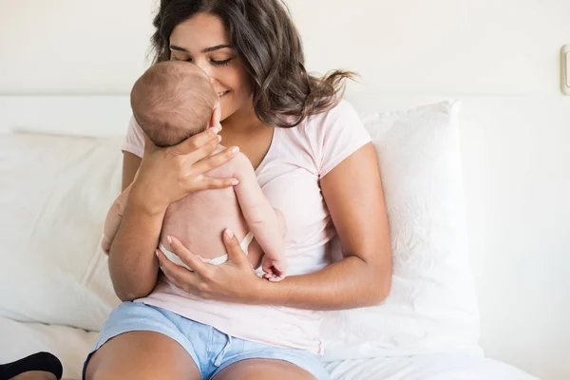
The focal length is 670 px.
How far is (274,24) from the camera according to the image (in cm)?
139

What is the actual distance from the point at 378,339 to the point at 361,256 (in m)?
0.20

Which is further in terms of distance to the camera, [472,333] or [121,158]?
[121,158]

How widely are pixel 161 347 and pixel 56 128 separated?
115 cm

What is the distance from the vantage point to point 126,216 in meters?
1.29

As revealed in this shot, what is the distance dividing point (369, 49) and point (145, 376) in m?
1.14

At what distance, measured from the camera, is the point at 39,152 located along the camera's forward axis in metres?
1.92

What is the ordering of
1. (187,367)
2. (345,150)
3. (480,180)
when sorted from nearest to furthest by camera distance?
(187,367) < (345,150) < (480,180)

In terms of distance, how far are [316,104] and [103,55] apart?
3.26ft

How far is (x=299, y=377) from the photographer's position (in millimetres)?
1160

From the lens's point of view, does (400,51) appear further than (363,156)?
Yes

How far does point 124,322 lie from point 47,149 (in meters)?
0.86

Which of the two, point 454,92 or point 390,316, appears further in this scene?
point 454,92

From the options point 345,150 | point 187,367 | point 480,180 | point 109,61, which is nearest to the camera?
point 187,367

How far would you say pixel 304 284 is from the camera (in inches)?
51.1

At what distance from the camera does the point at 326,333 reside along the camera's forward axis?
146 centimetres

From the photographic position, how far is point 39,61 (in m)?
2.21

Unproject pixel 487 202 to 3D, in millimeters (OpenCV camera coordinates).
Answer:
(490, 31, 1619)

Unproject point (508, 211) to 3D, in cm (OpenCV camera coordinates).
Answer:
(54, 5, 161)

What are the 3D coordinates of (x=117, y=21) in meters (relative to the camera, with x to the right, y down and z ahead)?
(-0.52, -0.53, 2.10)

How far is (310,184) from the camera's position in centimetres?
138

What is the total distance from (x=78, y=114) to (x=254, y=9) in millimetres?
918

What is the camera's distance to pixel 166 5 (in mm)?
1378
